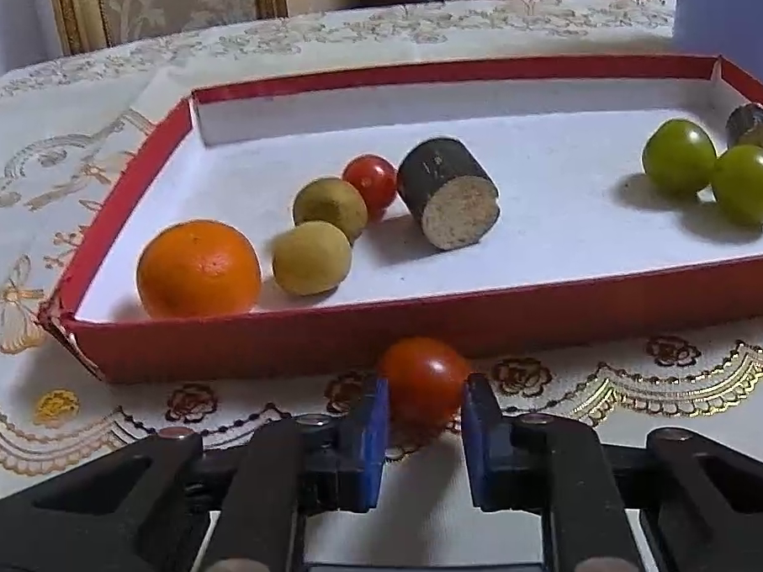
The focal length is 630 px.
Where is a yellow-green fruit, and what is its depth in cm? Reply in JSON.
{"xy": [309, 261], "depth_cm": 22.2}
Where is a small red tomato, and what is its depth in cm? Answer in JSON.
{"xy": [426, 375], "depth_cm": 15.7}
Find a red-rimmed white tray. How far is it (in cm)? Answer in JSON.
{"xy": [585, 257], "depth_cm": 24.3}
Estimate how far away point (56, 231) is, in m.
0.275
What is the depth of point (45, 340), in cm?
21.2
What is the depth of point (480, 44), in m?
0.489
